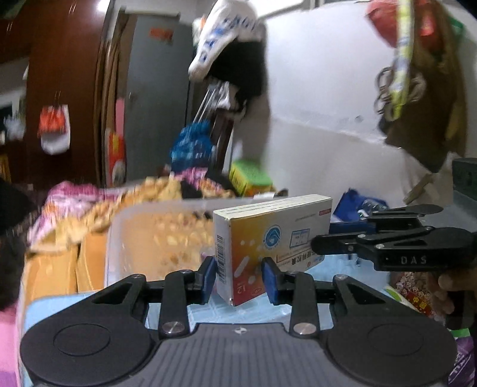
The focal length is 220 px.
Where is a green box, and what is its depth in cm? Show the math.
Position in the image: (250, 175)
Opposite edges: (230, 181), (266, 173)
Size in pixels = sqrt((266 - 230)**2 + (181 - 173)**2) = 37 px
Real size ~ 21.2 cm
Depth = focal length * real size / size in pixels = 220 * 21.2 / 37 = 126.1 cm
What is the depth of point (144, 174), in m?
2.43
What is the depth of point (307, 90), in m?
0.92
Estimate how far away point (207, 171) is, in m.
1.23
